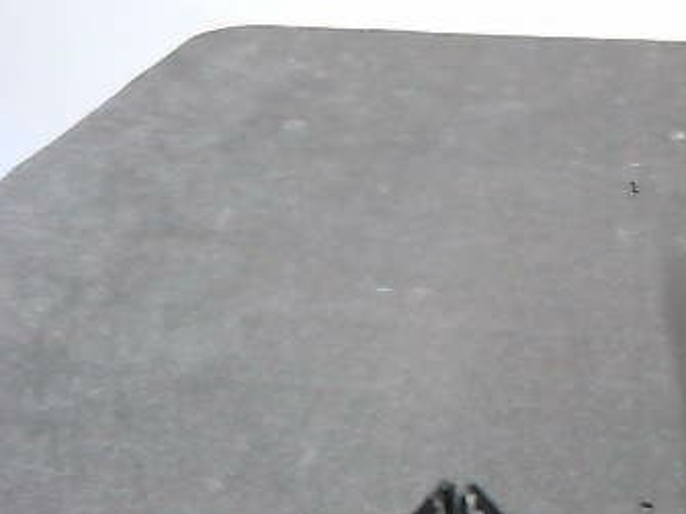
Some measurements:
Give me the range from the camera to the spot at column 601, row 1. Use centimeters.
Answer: 70.4 centimetres
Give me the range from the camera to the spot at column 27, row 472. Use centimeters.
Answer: 31.7 centimetres
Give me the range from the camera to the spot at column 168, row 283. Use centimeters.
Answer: 41.9 centimetres
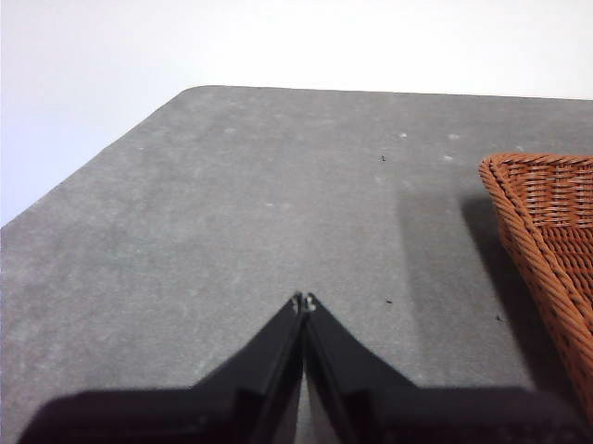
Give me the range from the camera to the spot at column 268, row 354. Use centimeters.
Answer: 9.1 centimetres
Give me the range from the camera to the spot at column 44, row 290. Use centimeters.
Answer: 30.2 centimetres
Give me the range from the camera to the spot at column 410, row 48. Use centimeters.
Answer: 67.8 centimetres
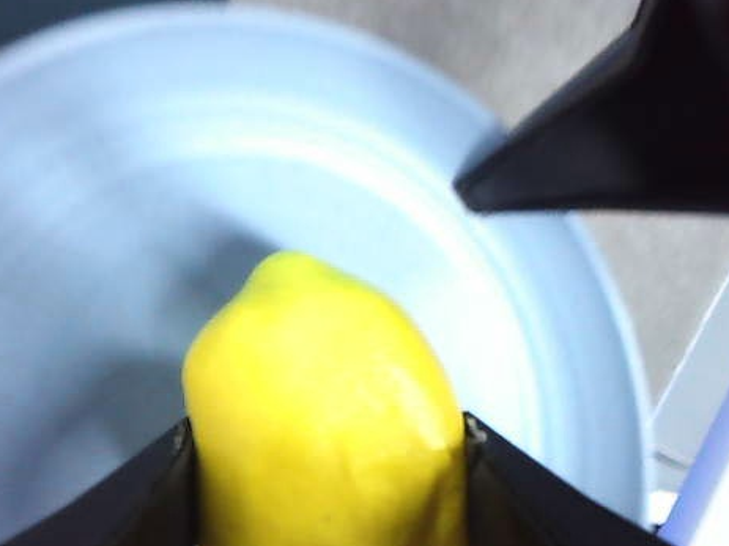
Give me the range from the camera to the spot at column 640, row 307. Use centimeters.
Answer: 32.4 centimetres
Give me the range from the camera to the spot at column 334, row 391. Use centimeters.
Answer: 11.1 centimetres
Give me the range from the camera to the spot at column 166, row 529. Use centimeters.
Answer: 10.3 centimetres
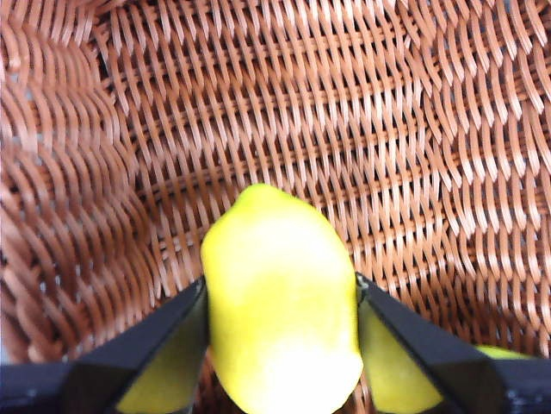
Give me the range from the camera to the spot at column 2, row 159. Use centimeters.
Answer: 10.5 centimetres
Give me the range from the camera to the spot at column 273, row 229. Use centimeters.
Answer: 11.3 centimetres
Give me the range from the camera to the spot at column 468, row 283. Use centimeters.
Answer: 18.2 centimetres
